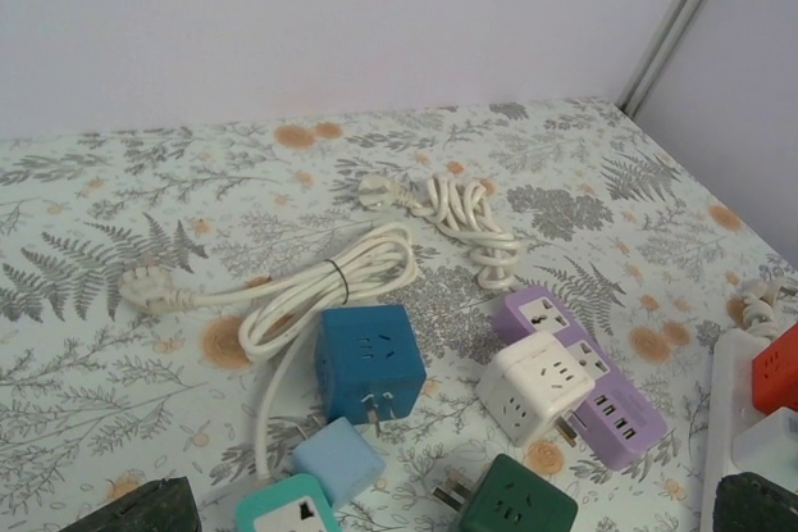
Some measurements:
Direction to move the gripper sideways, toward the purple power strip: right.
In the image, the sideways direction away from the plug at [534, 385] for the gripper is left.
